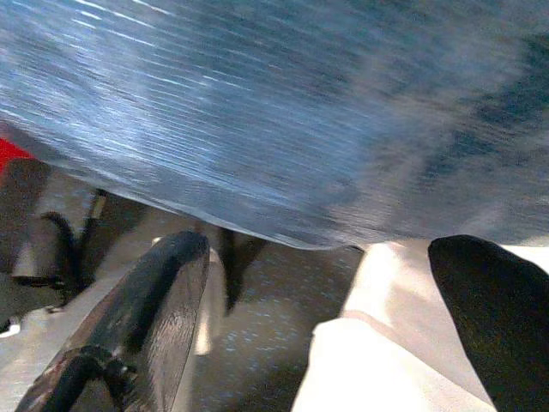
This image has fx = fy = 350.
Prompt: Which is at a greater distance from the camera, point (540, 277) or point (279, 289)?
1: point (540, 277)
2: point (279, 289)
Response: 2

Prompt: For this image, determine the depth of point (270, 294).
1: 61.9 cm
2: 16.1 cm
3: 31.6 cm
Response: 1

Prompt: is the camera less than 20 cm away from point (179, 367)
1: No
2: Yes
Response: 2

